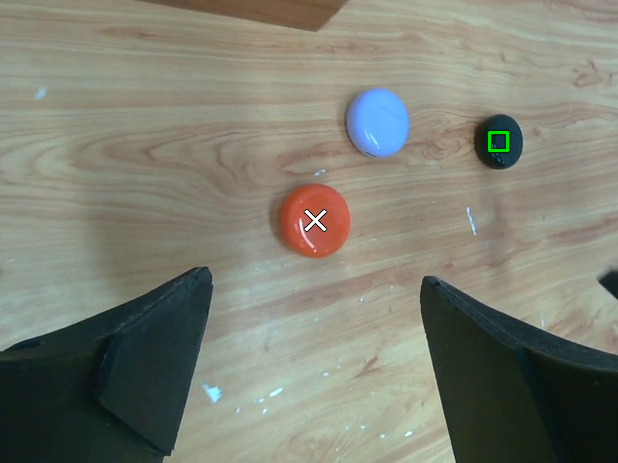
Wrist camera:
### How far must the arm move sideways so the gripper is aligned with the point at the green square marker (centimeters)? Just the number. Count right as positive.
15.7

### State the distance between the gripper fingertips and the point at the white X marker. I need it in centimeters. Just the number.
9.6

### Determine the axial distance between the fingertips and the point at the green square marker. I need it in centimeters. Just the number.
19.5

